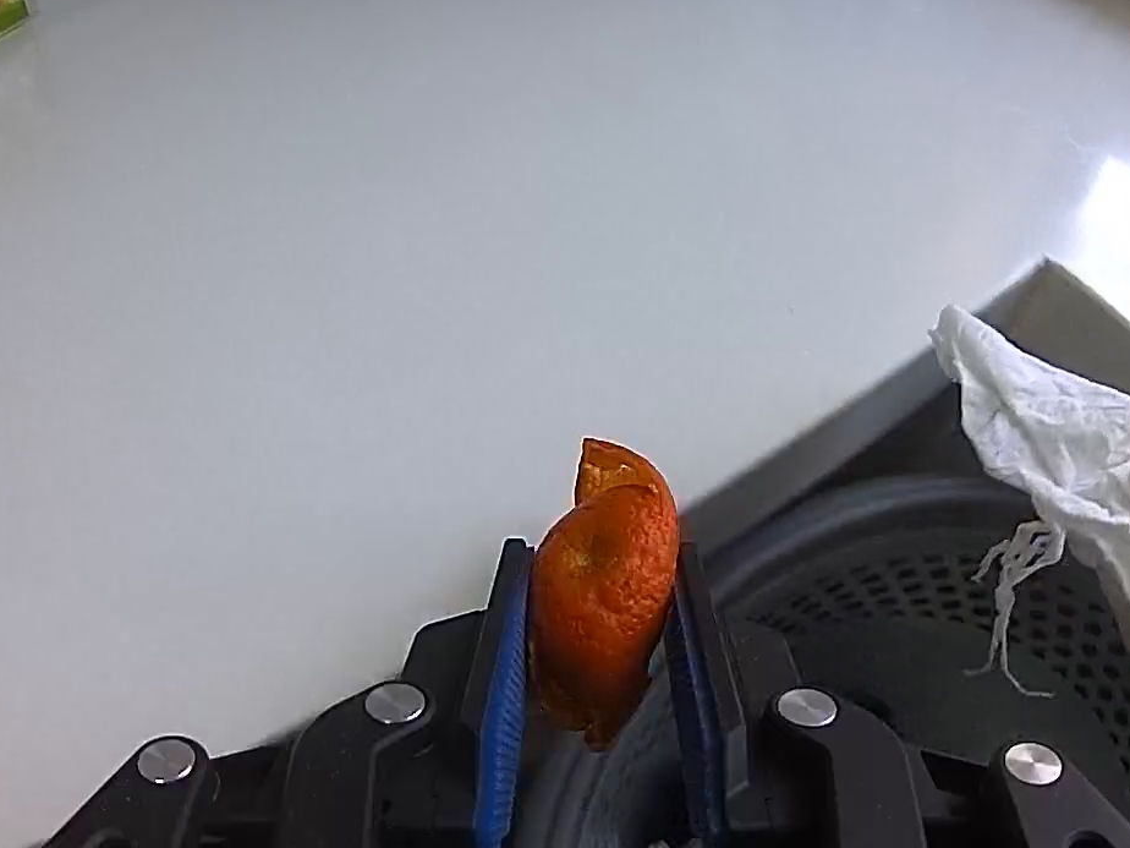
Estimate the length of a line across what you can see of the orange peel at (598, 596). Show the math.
Actual size ≈ 4.6 cm
Edges: (557, 726), (643, 456)
Apparent size = √((643 − 557)² + (726 − 456)²) = 283 px
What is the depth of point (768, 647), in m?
0.092
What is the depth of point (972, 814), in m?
0.063
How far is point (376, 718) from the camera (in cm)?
7.6
